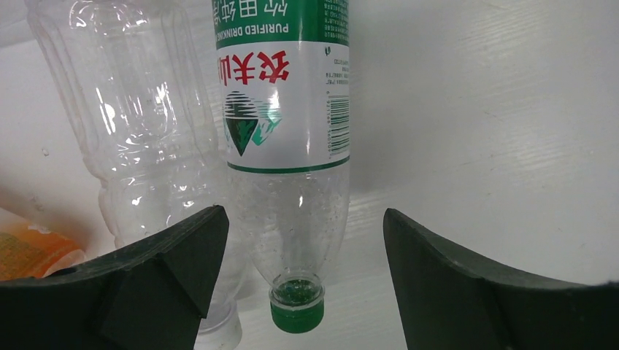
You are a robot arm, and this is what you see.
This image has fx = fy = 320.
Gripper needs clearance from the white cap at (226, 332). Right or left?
right
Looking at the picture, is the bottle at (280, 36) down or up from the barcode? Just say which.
up
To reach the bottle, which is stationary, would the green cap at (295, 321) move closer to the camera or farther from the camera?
closer
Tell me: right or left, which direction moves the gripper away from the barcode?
left
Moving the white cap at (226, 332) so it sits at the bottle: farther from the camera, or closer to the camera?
closer
